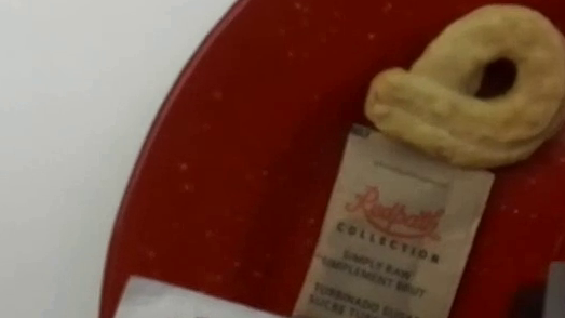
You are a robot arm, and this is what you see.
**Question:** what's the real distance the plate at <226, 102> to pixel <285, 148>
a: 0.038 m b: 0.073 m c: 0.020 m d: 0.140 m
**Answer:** c

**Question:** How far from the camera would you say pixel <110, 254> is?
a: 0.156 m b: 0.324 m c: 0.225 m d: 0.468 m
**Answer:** c

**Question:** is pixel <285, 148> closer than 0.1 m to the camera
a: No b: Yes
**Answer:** a

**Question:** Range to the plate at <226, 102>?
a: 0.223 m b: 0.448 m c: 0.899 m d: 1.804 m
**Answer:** a

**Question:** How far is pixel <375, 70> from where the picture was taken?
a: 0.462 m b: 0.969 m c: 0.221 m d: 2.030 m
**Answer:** c

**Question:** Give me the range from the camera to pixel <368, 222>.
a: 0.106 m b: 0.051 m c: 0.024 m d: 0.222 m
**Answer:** d

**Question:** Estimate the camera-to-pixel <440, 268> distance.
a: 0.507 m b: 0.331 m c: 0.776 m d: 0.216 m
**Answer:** d

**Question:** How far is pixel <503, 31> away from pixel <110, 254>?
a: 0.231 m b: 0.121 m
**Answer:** b

